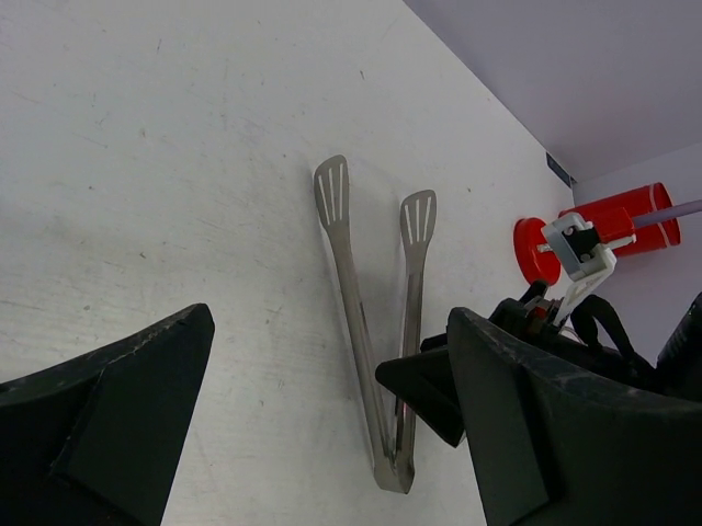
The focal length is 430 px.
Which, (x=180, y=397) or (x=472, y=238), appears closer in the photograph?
(x=180, y=397)

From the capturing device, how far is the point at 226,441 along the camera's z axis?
26.8cm

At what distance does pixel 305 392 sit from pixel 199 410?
0.269 ft

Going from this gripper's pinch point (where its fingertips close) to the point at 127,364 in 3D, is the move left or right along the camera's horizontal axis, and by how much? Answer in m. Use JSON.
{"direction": "left", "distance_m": 0.042}

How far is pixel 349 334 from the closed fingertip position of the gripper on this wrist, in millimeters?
213

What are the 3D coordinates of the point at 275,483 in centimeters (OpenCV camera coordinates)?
(-4.4, 14.4, 28.4)

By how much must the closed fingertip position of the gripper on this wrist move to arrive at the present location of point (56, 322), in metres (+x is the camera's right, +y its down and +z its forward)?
(-0.143, 0.012, 0.071)

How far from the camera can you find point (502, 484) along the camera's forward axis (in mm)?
97

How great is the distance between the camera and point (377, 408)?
0.346 m

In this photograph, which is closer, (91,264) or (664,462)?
(664,462)

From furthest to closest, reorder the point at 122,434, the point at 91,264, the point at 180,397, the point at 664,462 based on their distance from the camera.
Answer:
the point at 91,264, the point at 180,397, the point at 122,434, the point at 664,462

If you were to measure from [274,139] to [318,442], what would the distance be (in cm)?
23.8

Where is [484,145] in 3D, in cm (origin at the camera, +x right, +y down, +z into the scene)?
(20.5, -17.6, 62.0)

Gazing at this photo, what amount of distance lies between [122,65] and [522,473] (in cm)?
31.3

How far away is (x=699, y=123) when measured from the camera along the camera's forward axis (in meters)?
0.727

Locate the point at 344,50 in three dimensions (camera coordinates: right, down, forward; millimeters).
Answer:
(2, -223, 441)

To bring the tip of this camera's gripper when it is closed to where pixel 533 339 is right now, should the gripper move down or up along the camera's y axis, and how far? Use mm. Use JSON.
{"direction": "down", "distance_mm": 27}

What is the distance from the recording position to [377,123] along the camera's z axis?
1.488 ft

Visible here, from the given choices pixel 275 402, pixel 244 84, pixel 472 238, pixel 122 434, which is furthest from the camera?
pixel 472 238

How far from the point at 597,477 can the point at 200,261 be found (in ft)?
0.850

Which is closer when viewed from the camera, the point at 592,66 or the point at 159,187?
the point at 159,187

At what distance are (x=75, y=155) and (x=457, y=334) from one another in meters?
0.235

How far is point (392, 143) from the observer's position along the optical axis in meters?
0.463

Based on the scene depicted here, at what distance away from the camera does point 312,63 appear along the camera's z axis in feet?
1.322

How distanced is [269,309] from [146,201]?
0.109 m

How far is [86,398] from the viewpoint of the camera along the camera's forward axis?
79mm

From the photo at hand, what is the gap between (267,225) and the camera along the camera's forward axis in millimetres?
326
